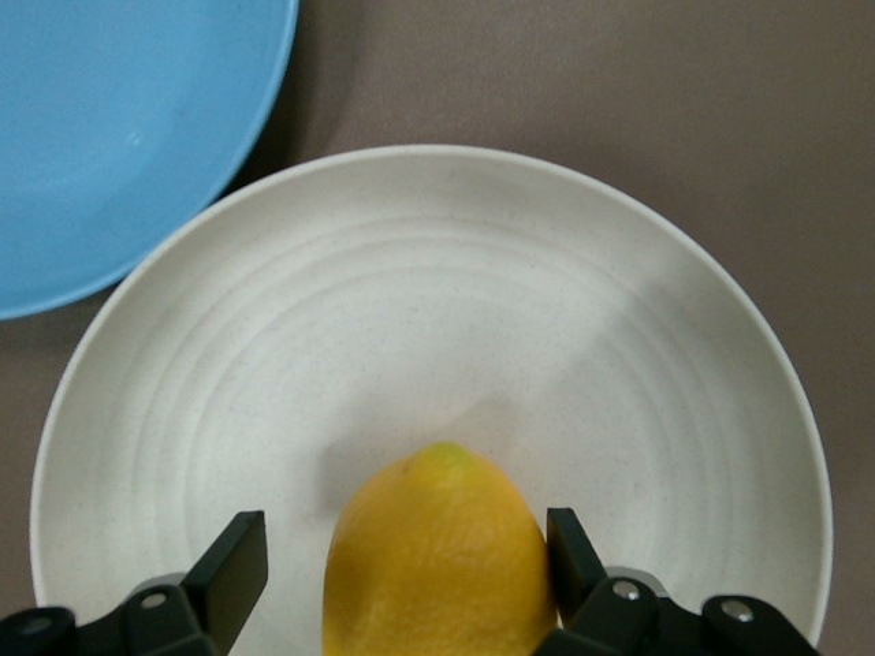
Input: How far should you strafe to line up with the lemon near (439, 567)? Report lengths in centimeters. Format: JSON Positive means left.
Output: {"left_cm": -1.0}
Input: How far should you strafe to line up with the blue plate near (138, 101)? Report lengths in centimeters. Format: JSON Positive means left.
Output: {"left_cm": 8.0}
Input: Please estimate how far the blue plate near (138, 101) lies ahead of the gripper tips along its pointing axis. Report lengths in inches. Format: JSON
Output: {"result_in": 0.4}
